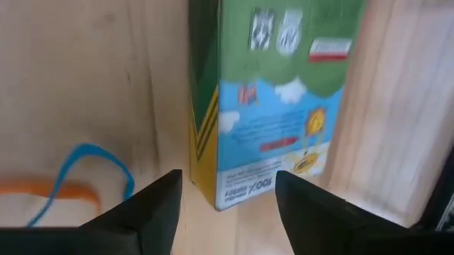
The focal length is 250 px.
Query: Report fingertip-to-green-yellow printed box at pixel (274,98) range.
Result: about 0.039 m
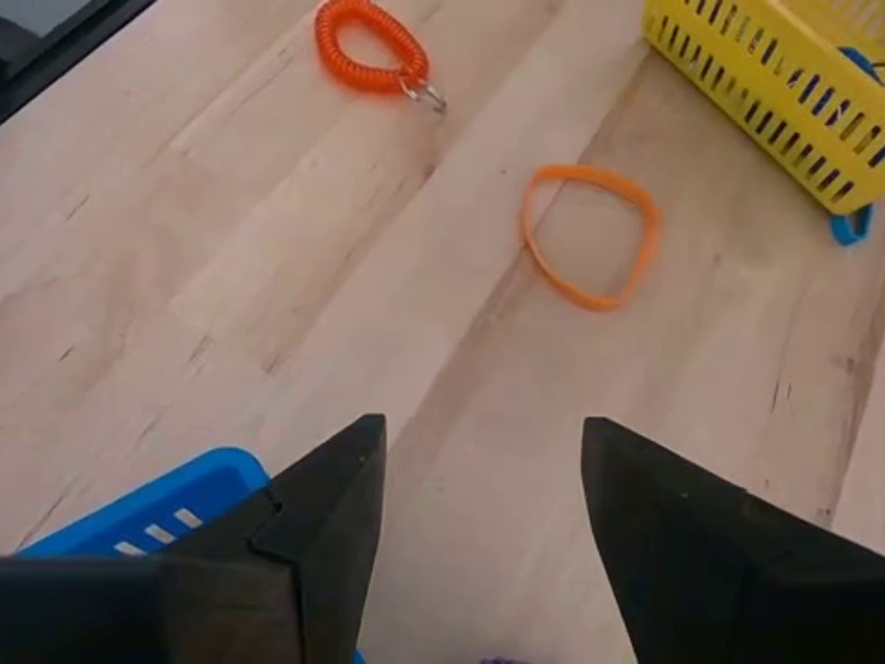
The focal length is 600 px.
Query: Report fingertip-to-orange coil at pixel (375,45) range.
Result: about 0.217 m
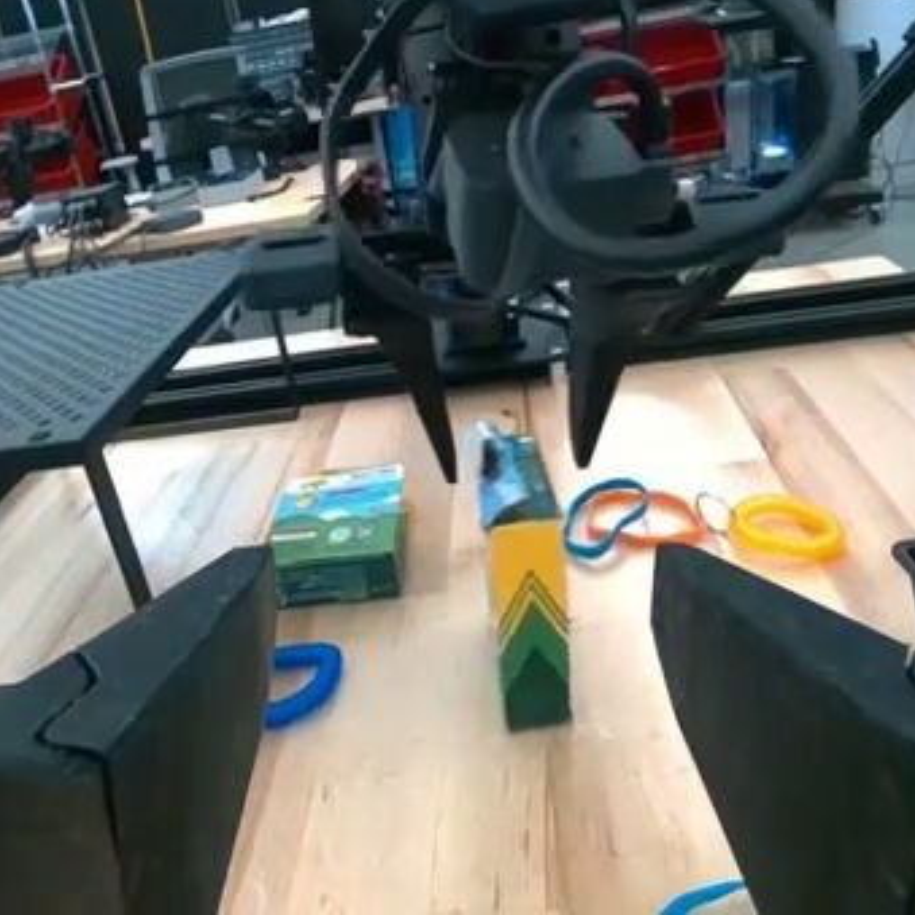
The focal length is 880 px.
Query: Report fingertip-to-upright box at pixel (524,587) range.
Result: about 0.218 m
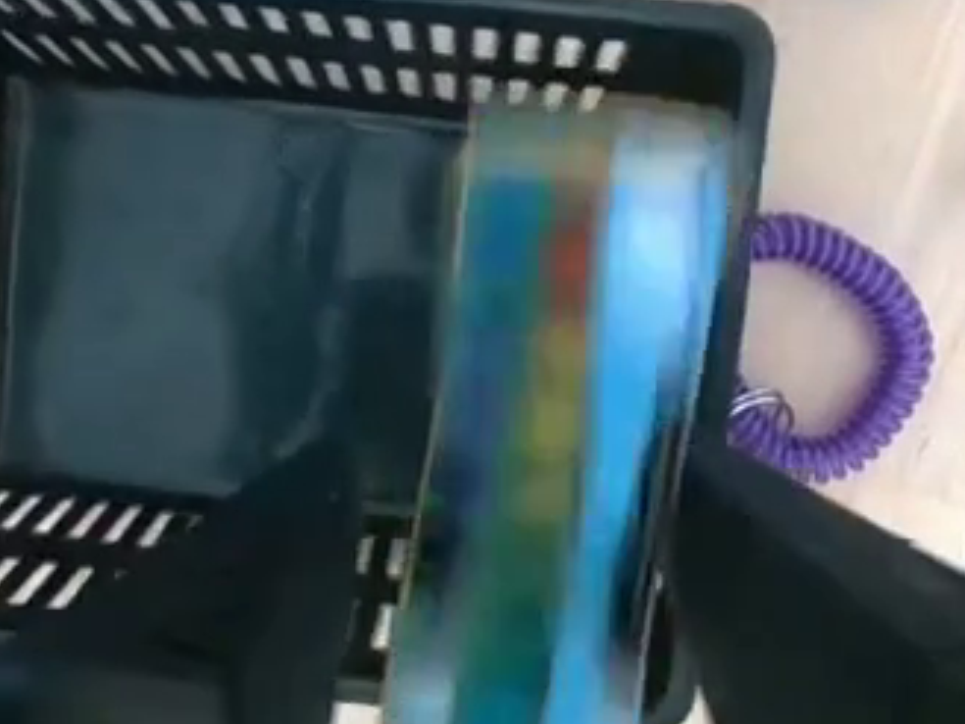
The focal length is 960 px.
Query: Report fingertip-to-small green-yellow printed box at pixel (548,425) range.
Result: about 0.023 m
